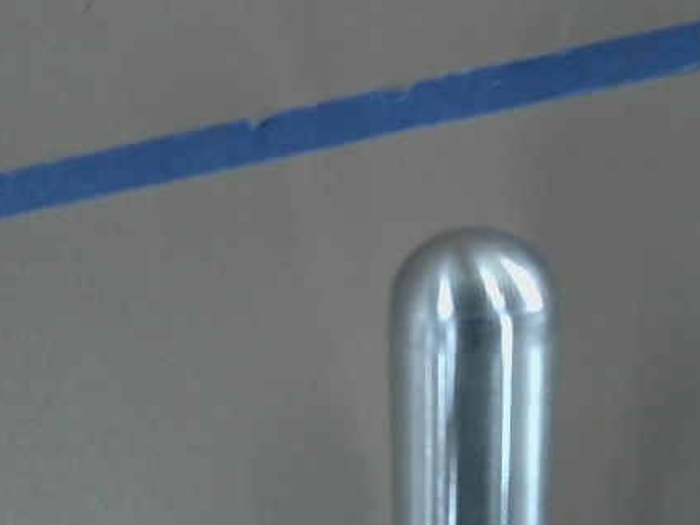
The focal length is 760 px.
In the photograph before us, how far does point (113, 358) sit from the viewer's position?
187 millimetres

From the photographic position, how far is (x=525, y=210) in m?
0.172

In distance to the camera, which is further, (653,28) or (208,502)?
(208,502)

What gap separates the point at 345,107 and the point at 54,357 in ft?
0.301

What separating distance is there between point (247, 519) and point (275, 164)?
90 millimetres

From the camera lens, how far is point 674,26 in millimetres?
160

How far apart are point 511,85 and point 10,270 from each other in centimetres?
12.2

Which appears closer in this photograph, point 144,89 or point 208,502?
point 144,89

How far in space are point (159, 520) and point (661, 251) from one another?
0.141 meters

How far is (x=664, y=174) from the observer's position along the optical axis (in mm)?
167

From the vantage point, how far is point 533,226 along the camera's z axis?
0.172m

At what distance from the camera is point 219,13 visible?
0.547 ft

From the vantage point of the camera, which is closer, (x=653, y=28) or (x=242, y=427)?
(x=653, y=28)

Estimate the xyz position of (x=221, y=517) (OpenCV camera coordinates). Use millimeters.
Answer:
(-33, 65, 194)

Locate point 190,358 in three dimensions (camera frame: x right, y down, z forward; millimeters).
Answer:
(-38, 23, 185)

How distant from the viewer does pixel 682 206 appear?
0.553 feet

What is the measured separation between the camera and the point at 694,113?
0.538 ft

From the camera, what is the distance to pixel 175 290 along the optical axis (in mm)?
182

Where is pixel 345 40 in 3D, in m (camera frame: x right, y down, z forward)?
(-0.001, -0.048, 0.166)

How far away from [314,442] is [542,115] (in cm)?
9.5
